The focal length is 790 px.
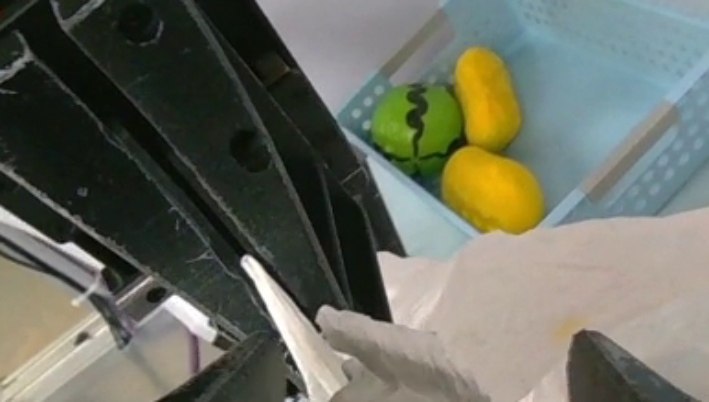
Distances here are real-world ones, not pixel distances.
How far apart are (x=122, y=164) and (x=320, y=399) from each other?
62 mm

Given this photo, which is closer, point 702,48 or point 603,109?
point 702,48

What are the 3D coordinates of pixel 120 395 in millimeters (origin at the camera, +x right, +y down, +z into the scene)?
(-235, 198, 811)

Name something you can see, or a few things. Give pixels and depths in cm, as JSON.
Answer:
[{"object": "light blue basket", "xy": [636, 87], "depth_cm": 62.3}]

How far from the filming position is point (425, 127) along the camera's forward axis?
665 mm

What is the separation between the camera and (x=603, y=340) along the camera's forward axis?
12.9 centimetres

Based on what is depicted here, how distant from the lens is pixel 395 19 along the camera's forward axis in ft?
2.56

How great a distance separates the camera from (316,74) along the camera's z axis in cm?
79.8

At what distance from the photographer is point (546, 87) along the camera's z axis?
69.1 cm

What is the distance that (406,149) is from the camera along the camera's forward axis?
66.7 cm

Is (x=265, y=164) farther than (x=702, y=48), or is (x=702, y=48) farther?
(x=702, y=48)

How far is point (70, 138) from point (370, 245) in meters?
0.09

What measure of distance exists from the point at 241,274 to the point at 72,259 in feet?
2.39

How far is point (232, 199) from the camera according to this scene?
17.0 centimetres

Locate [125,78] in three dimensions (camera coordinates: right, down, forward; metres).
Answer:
(-0.043, -0.023, 0.158)

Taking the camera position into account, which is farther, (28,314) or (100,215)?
(28,314)

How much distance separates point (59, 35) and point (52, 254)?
0.72 meters

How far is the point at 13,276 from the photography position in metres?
0.93
